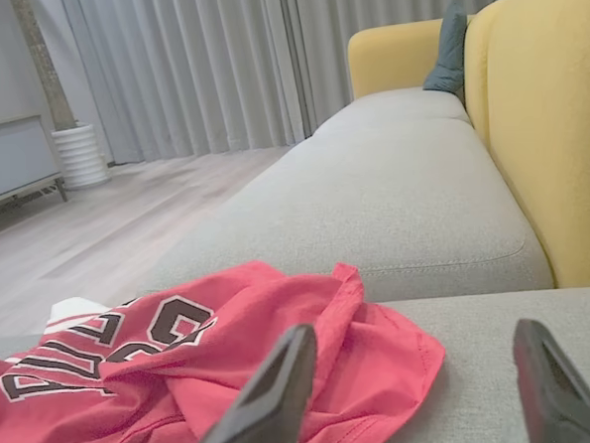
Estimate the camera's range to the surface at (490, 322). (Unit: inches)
13.3 inches

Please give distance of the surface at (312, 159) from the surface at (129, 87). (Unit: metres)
3.323 metres

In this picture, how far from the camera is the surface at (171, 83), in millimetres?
4040 millimetres

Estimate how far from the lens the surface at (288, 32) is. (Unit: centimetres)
369.9 centimetres

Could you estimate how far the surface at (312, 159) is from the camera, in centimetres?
114.2 centimetres

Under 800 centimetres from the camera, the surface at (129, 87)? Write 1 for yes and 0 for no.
1

